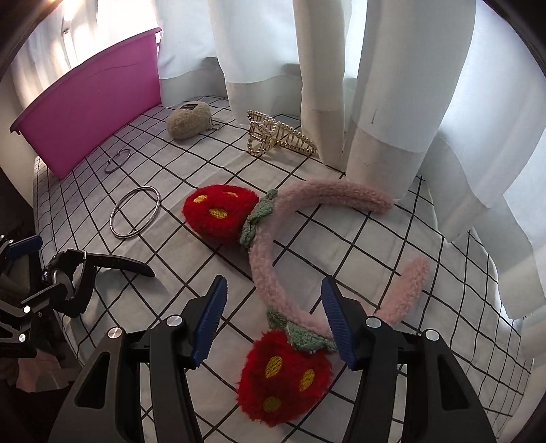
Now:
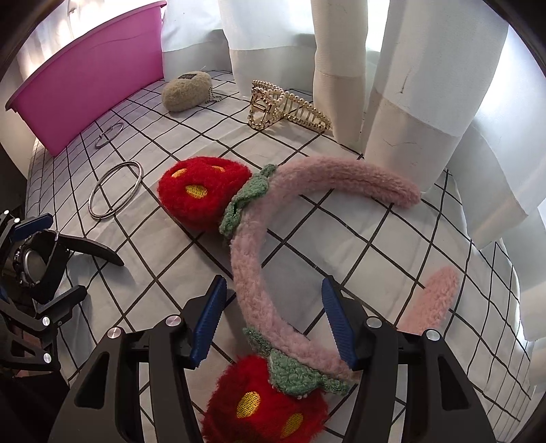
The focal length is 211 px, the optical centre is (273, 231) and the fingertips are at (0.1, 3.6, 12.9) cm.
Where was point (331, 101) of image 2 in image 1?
[316, 131]
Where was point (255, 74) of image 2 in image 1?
[249, 105]
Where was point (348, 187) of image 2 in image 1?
[333, 201]
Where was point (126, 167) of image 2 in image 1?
[142, 191]
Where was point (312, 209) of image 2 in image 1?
[305, 221]
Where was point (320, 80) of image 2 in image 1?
[307, 114]
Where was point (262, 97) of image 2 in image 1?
[259, 129]
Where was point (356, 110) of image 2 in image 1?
[337, 137]
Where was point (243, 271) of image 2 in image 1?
[261, 270]
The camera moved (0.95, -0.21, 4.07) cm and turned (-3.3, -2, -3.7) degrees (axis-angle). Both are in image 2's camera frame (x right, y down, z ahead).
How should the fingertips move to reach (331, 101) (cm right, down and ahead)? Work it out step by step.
In image 1: (316, 131)
Lens distortion: too large to triangulate
Estimated depth: about 14.9 cm
Right of the camera: about 4.9 cm
Down from the camera: about -11.0 cm
Offset = (right, down, depth) - fingertips = (4.9, -11.0, 14.9) - (0.1, 3.6, 12.9) = (4.8, -14.6, 2.0) cm
Would closing now pinch that exact spot? no
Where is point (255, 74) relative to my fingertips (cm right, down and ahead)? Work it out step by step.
In image 1: (249, 105)
Lens distortion: too large to triangulate
Estimated depth: about 19.3 cm
Right of the camera: about -2.2 cm
Down from the camera: about -18.2 cm
Offset = (right, down, depth) - fingertips = (-2.2, -18.2, 19.3) - (0.1, 3.6, 12.9) = (-2.3, -21.8, 6.4) cm
Would closing now pinch that exact spot? no
